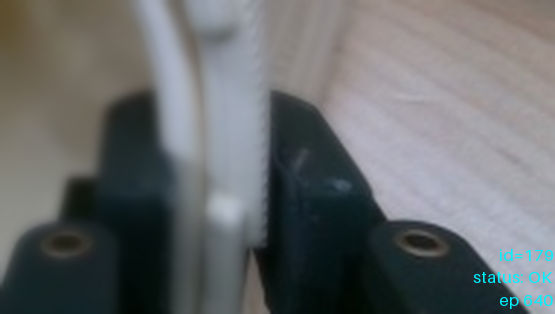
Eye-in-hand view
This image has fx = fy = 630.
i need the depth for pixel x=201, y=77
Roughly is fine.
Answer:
around 8 cm
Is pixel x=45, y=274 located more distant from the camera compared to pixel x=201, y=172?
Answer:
no
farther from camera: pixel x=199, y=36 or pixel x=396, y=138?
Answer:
pixel x=396, y=138
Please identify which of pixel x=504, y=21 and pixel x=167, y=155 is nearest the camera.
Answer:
pixel x=167, y=155
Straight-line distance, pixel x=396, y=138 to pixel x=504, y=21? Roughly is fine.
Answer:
around 4 cm
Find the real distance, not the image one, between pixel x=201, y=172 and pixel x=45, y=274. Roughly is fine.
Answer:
around 3 cm
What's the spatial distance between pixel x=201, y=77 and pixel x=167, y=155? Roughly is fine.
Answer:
around 1 cm
